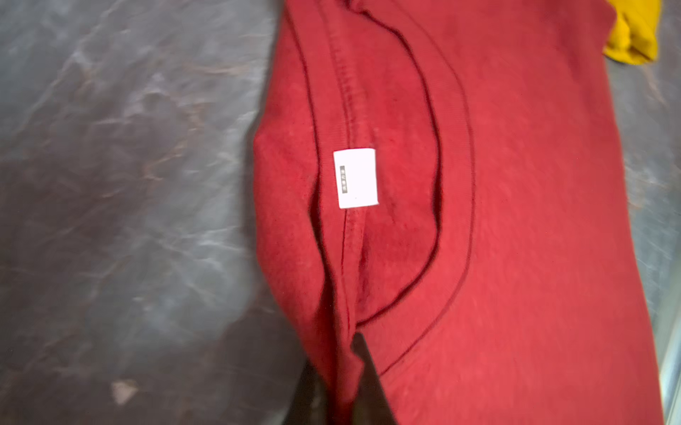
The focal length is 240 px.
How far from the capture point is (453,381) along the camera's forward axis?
107 mm

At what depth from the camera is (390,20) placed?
12.4 centimetres

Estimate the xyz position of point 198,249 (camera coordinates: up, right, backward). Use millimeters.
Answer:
(-17, -63, -107)

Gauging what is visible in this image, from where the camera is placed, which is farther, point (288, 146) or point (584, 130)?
point (584, 130)

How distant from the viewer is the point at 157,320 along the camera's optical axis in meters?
0.100

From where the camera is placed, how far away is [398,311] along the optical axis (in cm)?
10.6

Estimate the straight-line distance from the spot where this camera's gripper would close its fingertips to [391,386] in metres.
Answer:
0.033

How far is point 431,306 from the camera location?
0.108m

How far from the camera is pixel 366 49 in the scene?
12.1 centimetres

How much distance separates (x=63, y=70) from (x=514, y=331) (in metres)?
0.238

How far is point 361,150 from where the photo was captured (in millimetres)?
109

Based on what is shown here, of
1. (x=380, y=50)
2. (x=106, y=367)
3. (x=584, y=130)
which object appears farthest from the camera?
(x=584, y=130)

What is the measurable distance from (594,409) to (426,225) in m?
0.124

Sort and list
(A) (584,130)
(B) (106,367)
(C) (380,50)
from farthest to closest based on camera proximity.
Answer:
(A) (584,130) → (C) (380,50) → (B) (106,367)

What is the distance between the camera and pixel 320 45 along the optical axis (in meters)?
0.119

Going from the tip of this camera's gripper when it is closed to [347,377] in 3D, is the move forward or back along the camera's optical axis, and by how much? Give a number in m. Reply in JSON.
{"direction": "back", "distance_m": 0.027}

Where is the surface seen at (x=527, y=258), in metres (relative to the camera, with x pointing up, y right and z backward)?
(-0.024, 0.098, -0.123)

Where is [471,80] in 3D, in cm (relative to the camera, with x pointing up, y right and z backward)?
(6.8, 7.4, -13.3)

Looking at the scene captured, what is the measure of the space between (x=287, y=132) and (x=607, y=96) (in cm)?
22.1

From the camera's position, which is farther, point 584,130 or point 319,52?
point 584,130

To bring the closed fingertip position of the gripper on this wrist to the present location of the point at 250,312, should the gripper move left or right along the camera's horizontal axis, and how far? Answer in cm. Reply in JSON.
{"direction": "left", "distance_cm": 4.0}

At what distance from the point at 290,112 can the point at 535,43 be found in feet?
0.551

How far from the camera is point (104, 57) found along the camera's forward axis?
111 mm

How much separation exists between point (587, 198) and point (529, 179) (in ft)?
0.150

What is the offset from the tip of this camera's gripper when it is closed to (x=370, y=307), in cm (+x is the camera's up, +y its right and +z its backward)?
(1.0, 1.4, -1.1)

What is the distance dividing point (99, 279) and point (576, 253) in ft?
0.768
